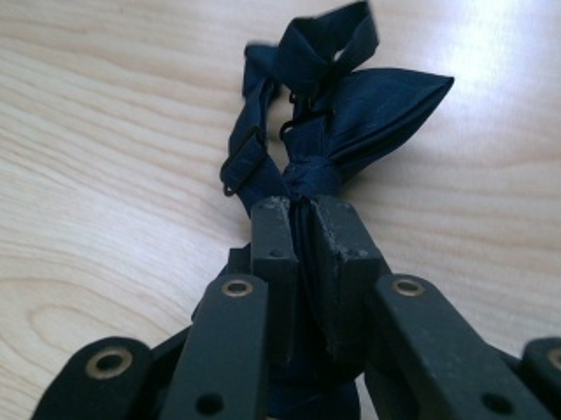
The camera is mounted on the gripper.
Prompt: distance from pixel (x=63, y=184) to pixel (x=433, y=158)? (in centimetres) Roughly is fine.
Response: About 14 centimetres

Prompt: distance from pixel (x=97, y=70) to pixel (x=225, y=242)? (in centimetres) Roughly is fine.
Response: About 12 centimetres

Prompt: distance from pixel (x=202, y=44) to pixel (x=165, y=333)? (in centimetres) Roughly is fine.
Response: About 14 centimetres

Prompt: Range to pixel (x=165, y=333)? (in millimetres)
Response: About 114 millimetres

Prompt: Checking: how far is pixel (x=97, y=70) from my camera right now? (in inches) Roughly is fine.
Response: About 7 inches

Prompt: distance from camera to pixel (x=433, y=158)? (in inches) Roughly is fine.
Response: About 6 inches

